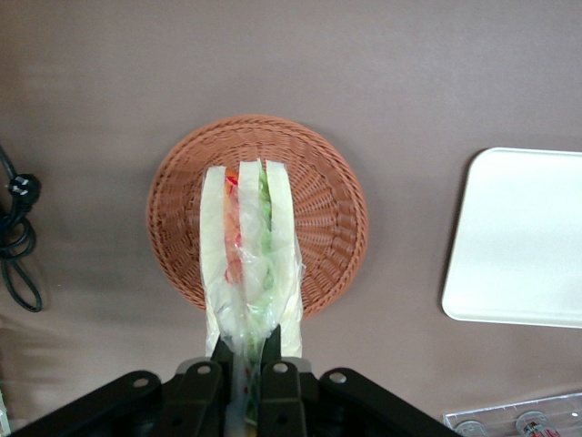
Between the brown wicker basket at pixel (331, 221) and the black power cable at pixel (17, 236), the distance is 48.2 centimetres.
